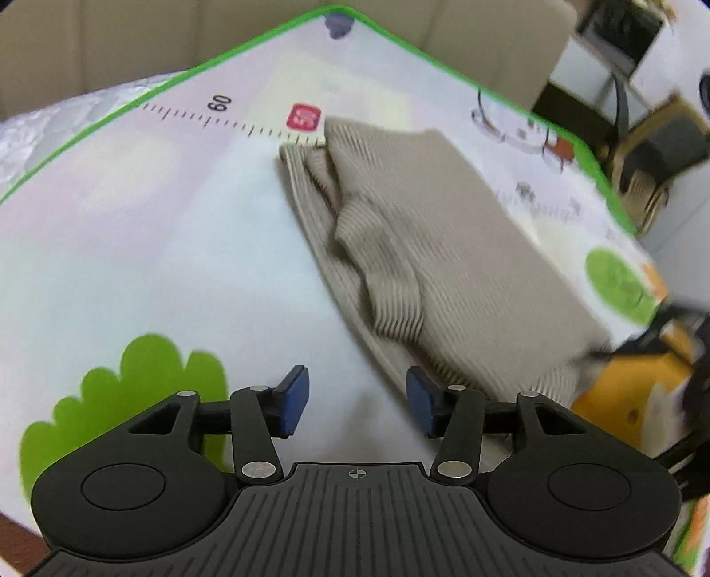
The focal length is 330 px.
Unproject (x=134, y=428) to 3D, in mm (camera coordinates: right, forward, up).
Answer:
(-59, 68, -38)

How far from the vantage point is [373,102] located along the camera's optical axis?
0.387 meters

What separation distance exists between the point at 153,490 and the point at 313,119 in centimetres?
37.0

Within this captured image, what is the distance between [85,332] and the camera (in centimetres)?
15.7

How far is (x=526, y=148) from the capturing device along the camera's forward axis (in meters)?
0.473

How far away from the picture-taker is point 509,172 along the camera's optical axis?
0.406 meters

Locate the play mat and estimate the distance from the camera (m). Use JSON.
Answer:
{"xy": [147, 231], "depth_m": 0.206}

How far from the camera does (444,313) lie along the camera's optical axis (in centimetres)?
20.1

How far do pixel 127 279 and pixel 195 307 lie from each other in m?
0.057

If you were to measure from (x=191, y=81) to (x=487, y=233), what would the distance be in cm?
37.6

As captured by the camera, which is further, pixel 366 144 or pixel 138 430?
pixel 366 144

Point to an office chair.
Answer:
(652, 147)

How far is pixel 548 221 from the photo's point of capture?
36.8 cm

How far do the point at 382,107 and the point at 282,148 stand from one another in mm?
190

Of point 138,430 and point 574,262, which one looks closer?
point 138,430

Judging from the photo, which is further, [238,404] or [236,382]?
[236,382]

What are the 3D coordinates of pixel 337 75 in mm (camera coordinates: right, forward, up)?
(-25, 385, 294)

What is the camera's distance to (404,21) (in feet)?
1.270

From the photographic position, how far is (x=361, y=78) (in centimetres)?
39.9
